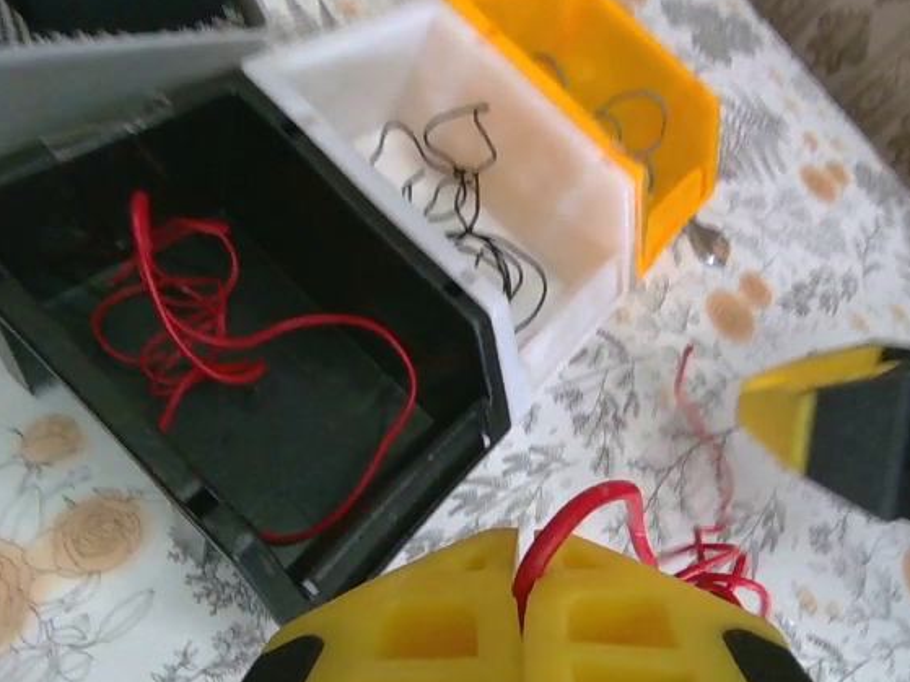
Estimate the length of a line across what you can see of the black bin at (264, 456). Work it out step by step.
Physical size ≈ 17.6 cm
Edges: (61, 154), (428, 512)
Apparent size = sqrt((428 - 61)^2 + (512 - 154)^2) = 513 px
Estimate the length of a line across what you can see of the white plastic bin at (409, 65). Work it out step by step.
Physical size ≈ 18.0 cm
Edges: (358, 25), (595, 326)
Apparent size = sqrt((595 - 358)^2 + (326 - 25)^2) = 383 px
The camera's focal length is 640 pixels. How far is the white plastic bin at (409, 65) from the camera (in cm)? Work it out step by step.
Depth = focal length * physical size / apparent size = 640 * 18.0 / 383 = 30.1 cm
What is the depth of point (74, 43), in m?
0.221
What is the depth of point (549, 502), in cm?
30.7
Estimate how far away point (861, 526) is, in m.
0.388
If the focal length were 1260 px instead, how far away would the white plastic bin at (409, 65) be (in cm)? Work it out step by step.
Depth = focal length * physical size / apparent size = 1260 * 18.0 / 383 = 59.2 cm
